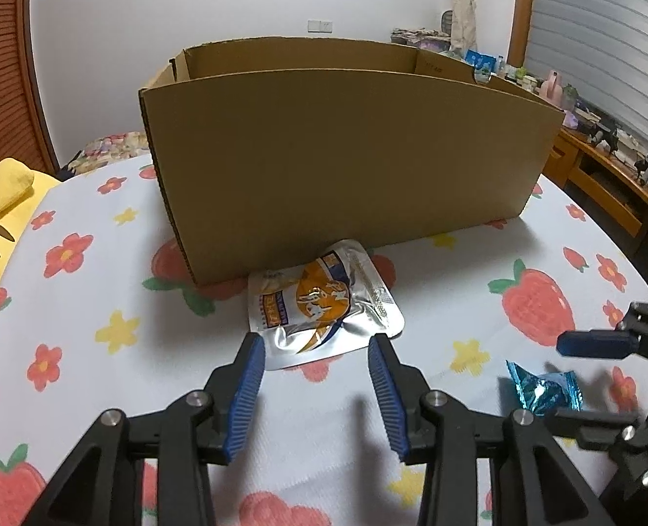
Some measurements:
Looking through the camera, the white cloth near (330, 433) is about twelve centimetres away.
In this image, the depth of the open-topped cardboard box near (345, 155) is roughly fourteen centimetres.
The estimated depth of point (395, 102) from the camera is thirteen centimetres.
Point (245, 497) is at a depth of ten centimetres.
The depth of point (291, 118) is twelve centimetres.
